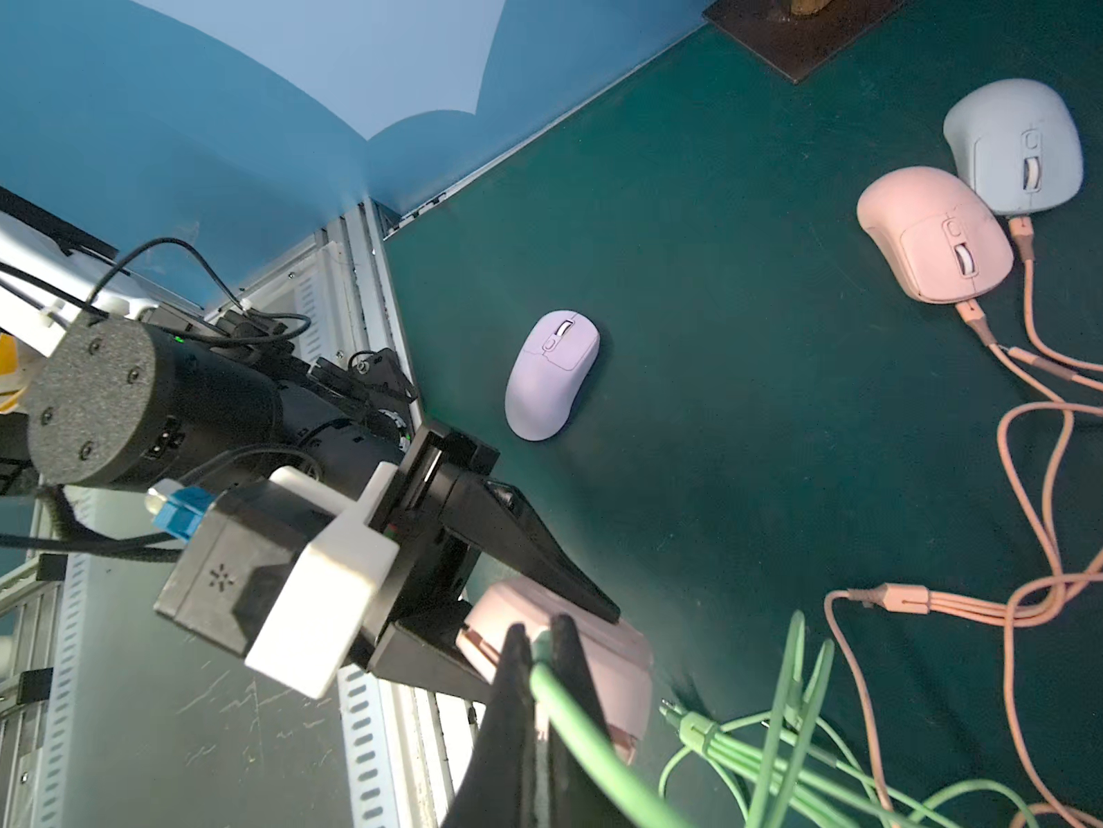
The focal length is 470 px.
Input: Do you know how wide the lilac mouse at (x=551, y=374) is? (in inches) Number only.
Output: 2.3
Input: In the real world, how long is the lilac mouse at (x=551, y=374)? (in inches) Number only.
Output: 4.4
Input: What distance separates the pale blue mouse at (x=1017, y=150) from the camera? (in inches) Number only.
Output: 12.6
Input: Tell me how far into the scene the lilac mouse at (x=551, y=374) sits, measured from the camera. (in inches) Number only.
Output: 15.2
